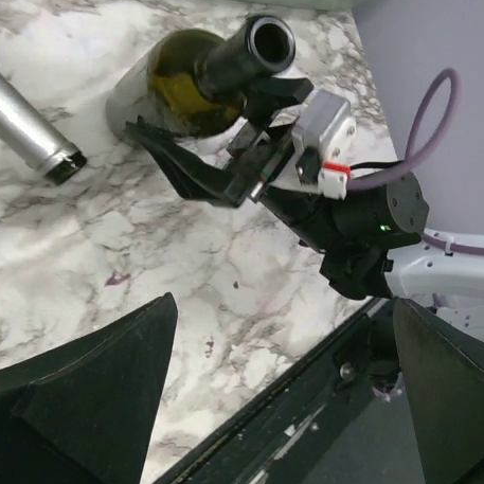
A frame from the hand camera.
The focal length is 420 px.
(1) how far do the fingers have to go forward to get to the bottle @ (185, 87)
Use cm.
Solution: about 17.7 cm
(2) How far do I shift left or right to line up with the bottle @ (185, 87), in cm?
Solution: left: 7.0 cm
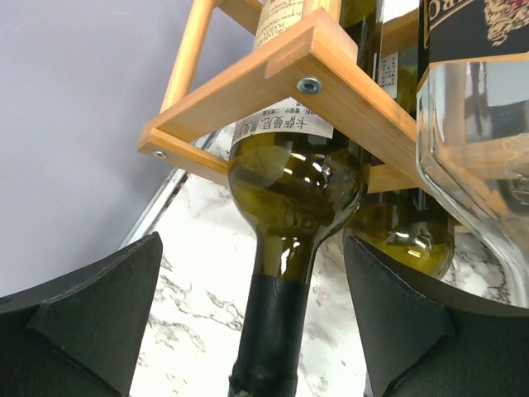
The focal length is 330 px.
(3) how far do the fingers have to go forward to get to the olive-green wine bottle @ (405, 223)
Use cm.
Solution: about 4.2 cm
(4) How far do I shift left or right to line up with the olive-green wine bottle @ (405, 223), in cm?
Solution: right: 9.6 cm
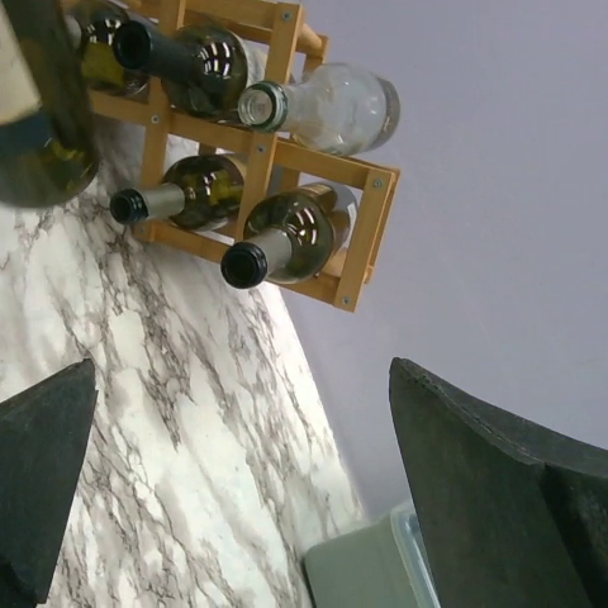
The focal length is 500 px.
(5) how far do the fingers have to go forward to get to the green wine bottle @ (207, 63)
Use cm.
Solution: about 31.4 cm
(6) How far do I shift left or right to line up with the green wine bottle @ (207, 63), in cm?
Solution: left: 3.4 cm
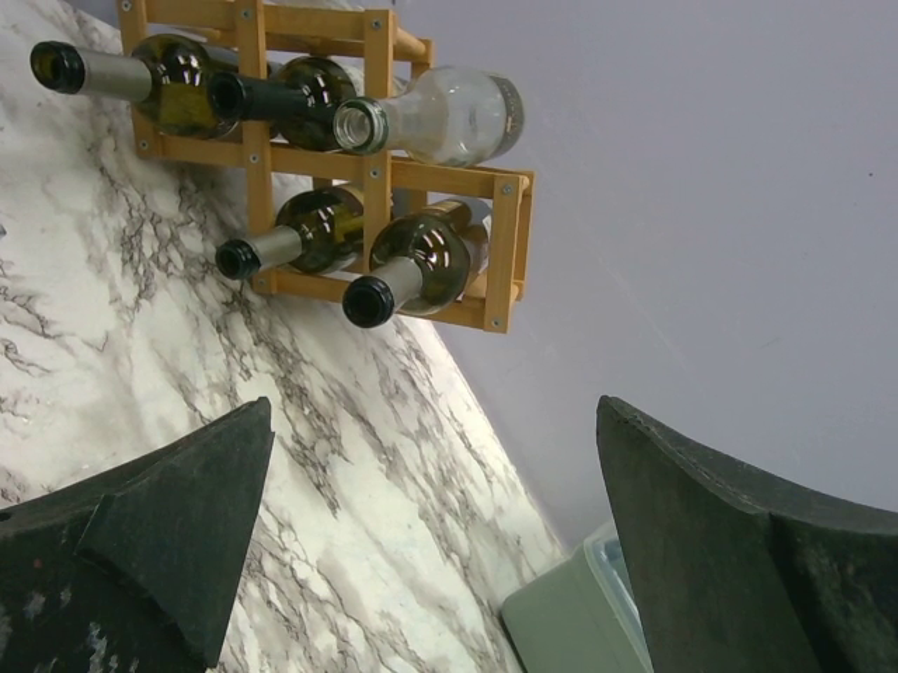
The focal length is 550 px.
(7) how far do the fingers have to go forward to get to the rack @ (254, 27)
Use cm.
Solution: about 37.1 cm
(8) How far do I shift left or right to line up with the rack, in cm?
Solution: left: 14.4 cm
